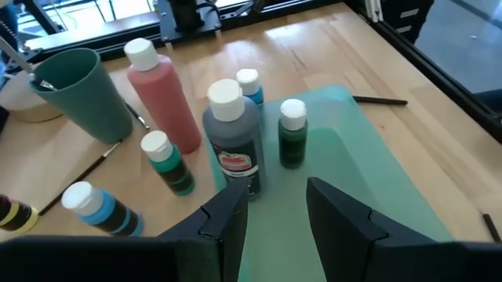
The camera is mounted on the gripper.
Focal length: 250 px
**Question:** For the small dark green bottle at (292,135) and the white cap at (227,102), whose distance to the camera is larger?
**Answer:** small dark green bottle

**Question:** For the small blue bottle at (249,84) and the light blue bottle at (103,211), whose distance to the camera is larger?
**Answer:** small blue bottle

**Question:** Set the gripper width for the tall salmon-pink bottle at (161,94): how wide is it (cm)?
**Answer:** 4.7

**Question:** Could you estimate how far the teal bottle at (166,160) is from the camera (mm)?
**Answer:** 270

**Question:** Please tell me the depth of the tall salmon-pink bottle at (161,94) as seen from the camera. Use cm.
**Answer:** 27.7

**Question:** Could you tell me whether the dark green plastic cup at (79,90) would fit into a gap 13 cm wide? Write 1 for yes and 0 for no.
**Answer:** 1

